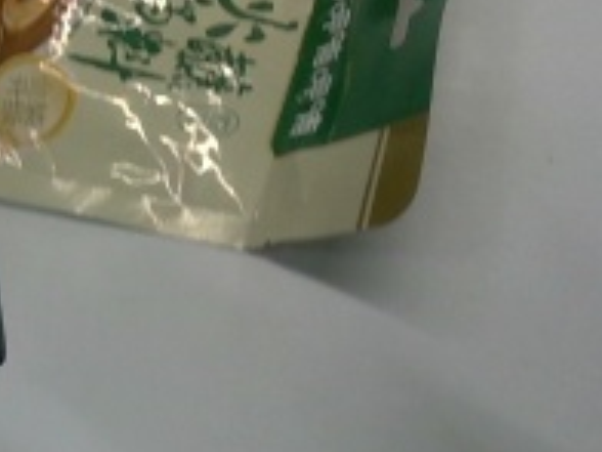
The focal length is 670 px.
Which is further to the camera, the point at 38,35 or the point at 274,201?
the point at 38,35

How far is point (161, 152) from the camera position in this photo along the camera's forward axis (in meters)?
0.178

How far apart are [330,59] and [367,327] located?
0.243 ft

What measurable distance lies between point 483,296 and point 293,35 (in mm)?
94

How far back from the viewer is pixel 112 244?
0.172m

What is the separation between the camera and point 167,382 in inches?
6.02

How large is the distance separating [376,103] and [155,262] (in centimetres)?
6.8

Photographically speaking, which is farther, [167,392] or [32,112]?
[32,112]

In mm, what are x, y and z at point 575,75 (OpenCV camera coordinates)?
(76, -42, 186)

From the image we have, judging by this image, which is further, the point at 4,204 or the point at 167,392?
the point at 4,204

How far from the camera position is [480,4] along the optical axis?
8.02 inches

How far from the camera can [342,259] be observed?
0.164 metres

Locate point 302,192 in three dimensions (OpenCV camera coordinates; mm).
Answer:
(0, -8, 159)

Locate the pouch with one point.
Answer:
(155, 56)

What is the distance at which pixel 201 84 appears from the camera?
0.612 ft

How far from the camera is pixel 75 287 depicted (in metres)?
0.167

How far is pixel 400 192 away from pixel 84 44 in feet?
0.355

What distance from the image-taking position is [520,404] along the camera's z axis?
144 millimetres
